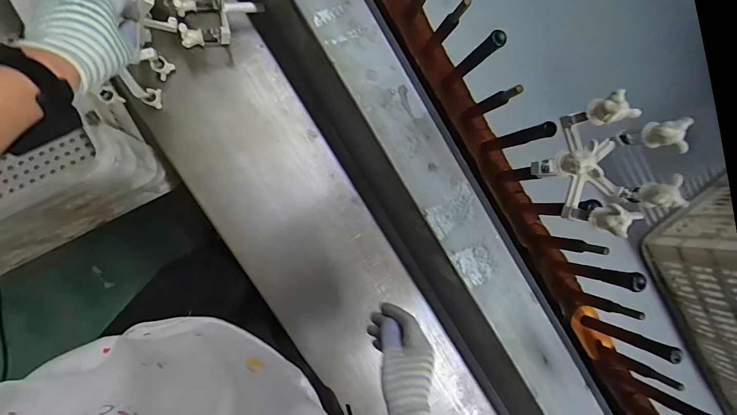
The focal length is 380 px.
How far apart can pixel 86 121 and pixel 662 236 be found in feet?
2.749

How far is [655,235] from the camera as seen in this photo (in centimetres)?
59.7

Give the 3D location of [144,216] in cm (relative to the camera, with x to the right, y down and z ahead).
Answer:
(-71.1, 2.9, 120.8)

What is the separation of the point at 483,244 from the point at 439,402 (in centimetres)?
35.4

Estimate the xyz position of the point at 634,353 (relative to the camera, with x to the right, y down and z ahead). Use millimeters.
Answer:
(341, 187, 487)

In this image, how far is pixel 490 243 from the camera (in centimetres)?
57.2

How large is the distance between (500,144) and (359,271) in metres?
0.347

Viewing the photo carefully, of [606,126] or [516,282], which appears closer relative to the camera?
[606,126]

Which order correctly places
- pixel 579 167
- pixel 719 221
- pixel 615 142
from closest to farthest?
pixel 579 167 < pixel 615 142 < pixel 719 221

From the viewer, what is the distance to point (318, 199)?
0.693 meters

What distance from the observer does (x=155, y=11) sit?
1.923 ft

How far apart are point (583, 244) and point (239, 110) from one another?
1.819 ft

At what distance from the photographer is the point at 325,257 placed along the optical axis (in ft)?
2.304

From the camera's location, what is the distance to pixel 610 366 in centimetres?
58.0

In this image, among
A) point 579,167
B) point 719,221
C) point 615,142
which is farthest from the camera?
point 719,221

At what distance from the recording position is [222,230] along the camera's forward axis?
2.154 feet

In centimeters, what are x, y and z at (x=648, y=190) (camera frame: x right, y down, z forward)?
(25.7, -1.5, 34.8)

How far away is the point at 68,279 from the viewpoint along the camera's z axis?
1.126m

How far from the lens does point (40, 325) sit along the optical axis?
3.580 feet

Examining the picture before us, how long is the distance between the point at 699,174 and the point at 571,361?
423mm

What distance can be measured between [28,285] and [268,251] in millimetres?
880

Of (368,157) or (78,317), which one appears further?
(78,317)

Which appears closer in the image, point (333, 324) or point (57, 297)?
point (333, 324)
